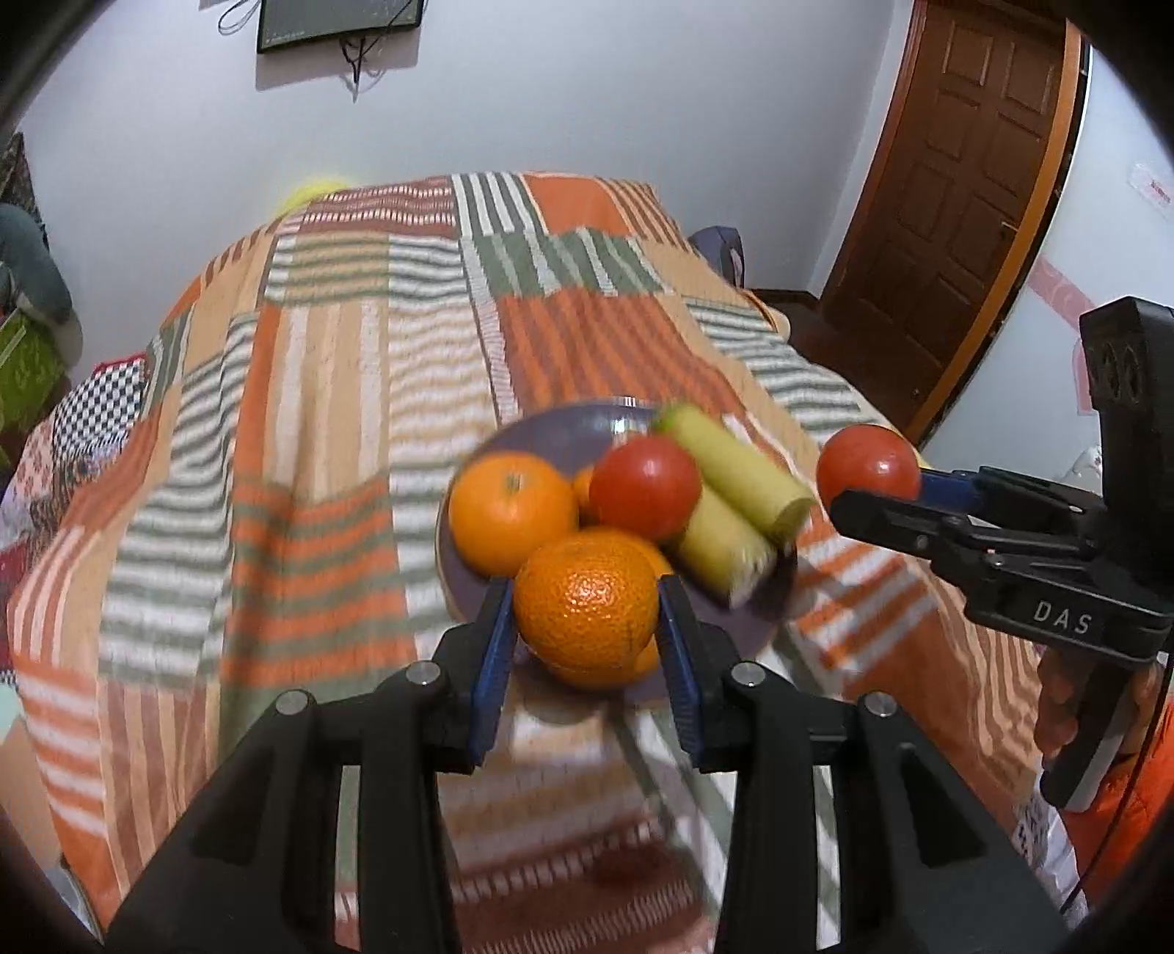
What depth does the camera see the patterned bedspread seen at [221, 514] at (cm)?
21.3
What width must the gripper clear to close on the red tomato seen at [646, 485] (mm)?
47
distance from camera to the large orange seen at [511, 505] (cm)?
20.1
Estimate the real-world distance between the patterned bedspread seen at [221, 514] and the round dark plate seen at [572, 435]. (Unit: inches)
9.3
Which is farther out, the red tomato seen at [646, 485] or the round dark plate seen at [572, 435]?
round dark plate
